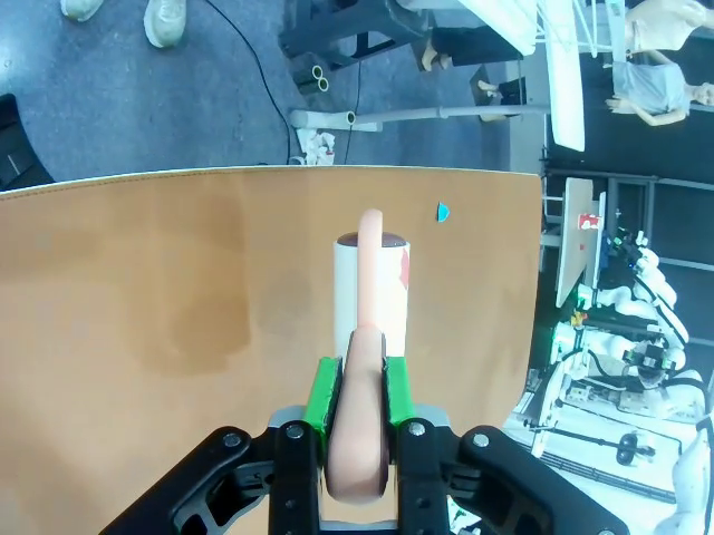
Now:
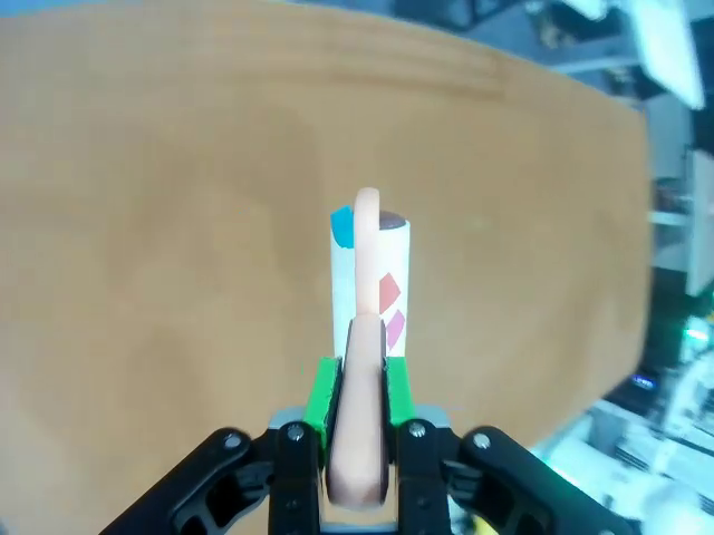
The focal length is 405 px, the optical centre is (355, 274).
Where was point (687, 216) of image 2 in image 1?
[559, 238]
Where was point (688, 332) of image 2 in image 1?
[556, 338]
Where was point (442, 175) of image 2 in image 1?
hidden
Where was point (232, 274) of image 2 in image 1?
hidden
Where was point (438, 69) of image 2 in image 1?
[401, 212]
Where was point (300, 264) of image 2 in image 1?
hidden
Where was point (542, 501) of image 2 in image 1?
on the gripper
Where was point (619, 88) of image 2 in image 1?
[485, 102]
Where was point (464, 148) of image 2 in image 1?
[415, 288]
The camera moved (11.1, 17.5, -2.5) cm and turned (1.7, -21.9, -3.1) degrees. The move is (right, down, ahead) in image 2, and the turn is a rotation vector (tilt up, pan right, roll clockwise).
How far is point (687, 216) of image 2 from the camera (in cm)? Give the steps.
Match in image 1: (559, 238)
Lens distortion: too large to triangulate
Depth ≈ 125.5 cm
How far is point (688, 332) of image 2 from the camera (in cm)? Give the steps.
Match in image 1: (556, 338)
Lens distortion: too large to triangulate
Depth ≈ 130.7 cm
